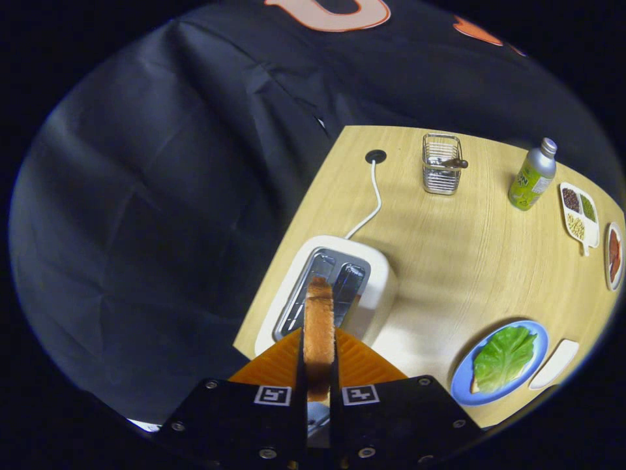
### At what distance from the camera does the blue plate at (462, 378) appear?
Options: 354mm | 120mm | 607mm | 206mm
206mm

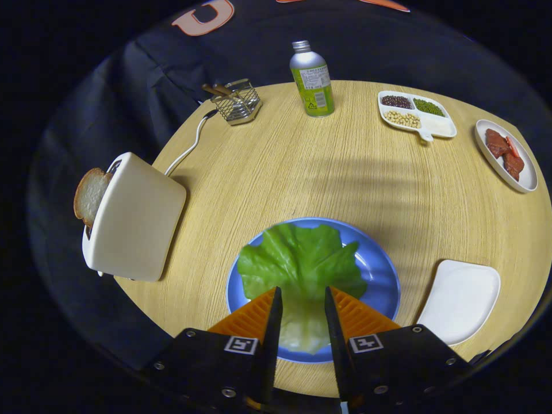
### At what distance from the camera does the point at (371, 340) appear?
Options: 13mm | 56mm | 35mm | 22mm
56mm

